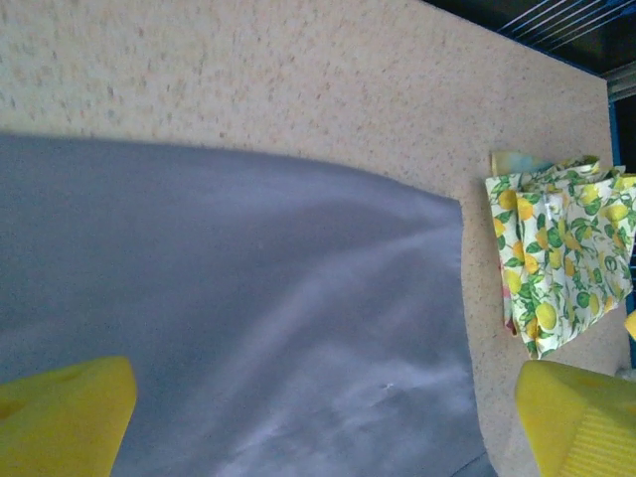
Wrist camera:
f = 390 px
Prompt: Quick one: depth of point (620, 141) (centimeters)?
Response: 61.2 centimeters.

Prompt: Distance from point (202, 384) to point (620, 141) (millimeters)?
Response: 711 millimeters.

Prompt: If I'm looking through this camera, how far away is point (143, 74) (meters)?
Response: 0.248 meters.

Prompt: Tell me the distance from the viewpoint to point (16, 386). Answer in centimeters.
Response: 7.5 centimeters.

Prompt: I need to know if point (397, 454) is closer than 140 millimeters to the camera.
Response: No.

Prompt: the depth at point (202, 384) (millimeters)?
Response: 253 millimeters.

